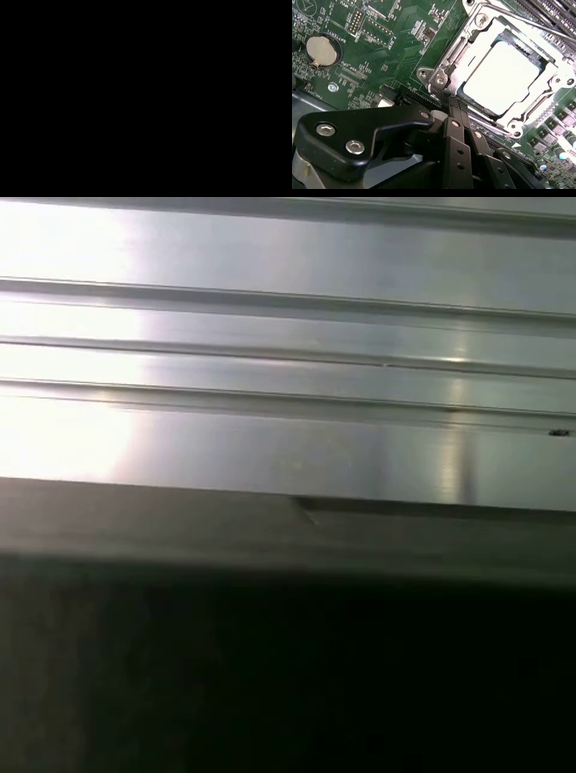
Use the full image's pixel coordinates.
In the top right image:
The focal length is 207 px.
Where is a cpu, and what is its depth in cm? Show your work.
Pixel: (503, 77)
Opposite edges: (482, 105), (522, 55)
Apparent span = √((522 − 482)² + (105 − 55)²) = 64 px
True span ≈ 4.3 cm
Distance = focal length × true span ÷ apparent span = 207 × 4.3 ÷ 64 = 13.9 cm
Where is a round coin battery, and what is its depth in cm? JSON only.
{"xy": [321, 51], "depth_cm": 13.8}
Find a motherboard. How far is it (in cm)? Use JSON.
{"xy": [387, 46], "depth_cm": 14.1}
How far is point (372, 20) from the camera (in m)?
0.13
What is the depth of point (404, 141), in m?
0.11
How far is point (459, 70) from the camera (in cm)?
14.2
